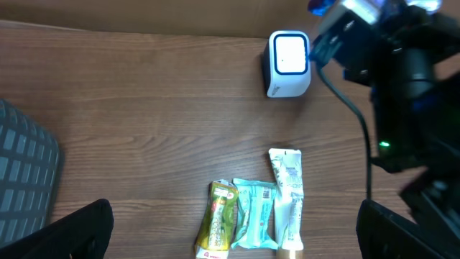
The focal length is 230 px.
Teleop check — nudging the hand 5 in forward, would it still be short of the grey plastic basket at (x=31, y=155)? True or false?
true
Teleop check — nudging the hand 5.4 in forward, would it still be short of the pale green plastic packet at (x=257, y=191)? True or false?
true
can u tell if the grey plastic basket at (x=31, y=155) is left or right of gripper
left
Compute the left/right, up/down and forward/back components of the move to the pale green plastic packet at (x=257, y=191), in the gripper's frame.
0.051 m to the right, 0.228 m down, 0.277 m forward
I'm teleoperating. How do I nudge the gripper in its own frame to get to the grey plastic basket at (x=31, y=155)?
0.288 m to the left, 0.106 m down, 0.211 m forward
